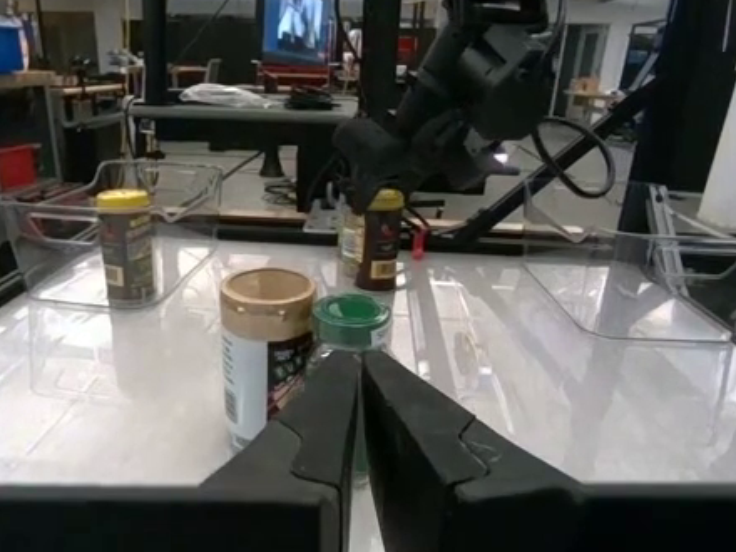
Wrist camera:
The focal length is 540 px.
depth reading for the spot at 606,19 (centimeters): 390.7
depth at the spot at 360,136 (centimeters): 47.2
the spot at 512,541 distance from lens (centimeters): 4.5
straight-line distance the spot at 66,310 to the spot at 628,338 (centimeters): 56.2
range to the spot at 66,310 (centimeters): 52.4
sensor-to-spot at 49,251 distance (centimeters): 52.3
